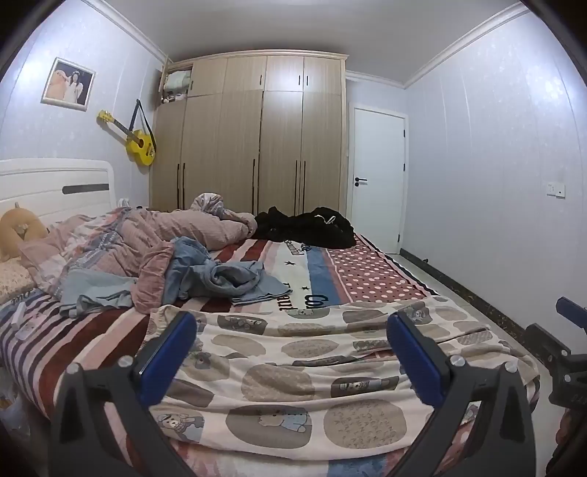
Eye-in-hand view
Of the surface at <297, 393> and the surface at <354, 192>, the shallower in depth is the surface at <297, 393>.
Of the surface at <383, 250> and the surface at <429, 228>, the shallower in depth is the surface at <429, 228>.
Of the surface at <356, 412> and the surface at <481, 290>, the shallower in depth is the surface at <356, 412>.
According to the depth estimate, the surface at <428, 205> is 2.29 m from the camera.
